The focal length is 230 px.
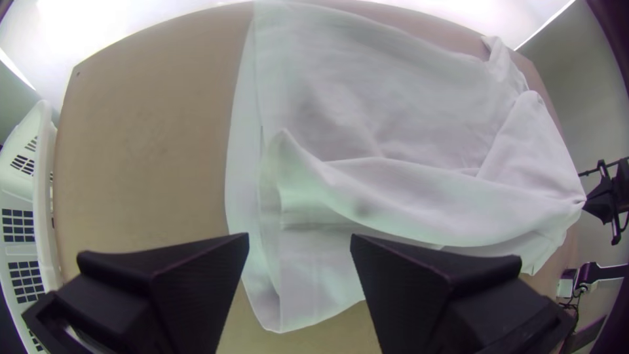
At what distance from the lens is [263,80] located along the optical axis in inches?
7.82

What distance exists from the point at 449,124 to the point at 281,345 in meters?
0.289

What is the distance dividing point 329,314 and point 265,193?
4.57 inches

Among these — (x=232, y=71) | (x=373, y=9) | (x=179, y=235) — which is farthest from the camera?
(x=373, y=9)

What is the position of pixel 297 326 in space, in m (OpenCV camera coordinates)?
(-0.001, 0.121, 0.161)

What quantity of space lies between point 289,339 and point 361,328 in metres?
0.065

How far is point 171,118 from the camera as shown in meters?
0.182

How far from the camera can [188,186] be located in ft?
0.569

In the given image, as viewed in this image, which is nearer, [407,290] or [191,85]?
[407,290]

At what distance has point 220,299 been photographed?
0.076 m

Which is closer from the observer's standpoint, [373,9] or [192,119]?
[192,119]

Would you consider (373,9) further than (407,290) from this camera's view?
Yes

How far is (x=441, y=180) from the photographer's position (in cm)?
18.4

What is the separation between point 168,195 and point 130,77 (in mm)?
155

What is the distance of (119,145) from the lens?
17.0cm

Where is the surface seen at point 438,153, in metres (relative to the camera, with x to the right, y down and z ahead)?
(0.147, -0.030, 0.206)

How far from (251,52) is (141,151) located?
147 mm

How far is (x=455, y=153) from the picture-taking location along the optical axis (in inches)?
8.28

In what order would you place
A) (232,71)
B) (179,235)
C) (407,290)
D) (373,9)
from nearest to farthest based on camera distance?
(407,290) < (179,235) < (232,71) < (373,9)

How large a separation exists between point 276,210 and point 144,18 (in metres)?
0.342

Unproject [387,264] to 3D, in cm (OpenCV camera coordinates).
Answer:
(3.2, 3.0, 7.3)

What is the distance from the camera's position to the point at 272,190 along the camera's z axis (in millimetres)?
177

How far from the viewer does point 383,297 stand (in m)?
0.073
